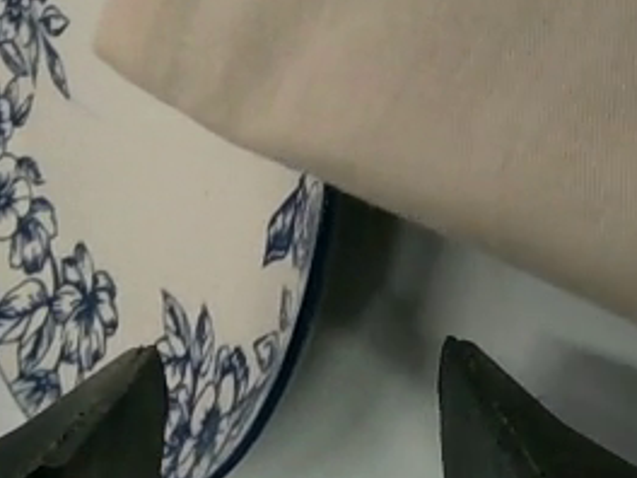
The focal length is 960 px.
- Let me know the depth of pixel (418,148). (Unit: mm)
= 152
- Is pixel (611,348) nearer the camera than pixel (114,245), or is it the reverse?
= pixel (611,348)
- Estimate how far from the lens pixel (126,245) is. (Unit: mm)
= 251
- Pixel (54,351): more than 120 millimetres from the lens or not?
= yes
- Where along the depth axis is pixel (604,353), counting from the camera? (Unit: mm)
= 144
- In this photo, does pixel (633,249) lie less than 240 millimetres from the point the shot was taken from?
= yes
